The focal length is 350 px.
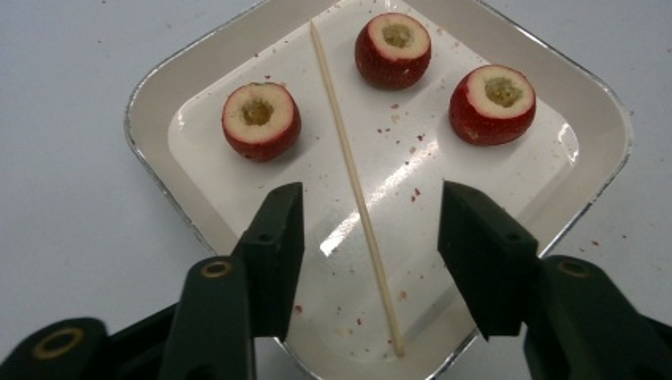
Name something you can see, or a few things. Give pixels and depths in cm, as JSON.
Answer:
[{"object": "tray", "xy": [149, 95], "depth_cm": 13.7}, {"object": "wooden skewer", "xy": [355, 190], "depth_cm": 13.3}]

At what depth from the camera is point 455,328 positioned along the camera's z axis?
0.106 metres

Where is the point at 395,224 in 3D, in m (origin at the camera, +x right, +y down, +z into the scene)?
(0.022, 0.013, 0.128)

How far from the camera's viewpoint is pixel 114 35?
0.170m

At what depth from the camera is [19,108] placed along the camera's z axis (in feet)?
0.505

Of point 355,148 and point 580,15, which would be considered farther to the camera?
point 580,15

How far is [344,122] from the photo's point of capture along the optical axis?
145mm

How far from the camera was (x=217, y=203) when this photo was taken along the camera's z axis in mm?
132

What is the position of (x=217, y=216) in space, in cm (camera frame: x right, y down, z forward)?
(-4.5, 1.0, 12.9)

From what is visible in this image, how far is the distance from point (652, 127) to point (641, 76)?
0.091 feet

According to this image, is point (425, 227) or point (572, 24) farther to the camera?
point (572, 24)

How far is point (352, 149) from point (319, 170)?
0.64 inches

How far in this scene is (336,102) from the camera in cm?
14.9

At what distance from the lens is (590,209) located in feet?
0.436

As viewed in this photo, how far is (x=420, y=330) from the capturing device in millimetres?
114

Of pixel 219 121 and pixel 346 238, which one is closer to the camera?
pixel 346 238

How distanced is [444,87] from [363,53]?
40 millimetres

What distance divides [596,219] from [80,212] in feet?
0.660
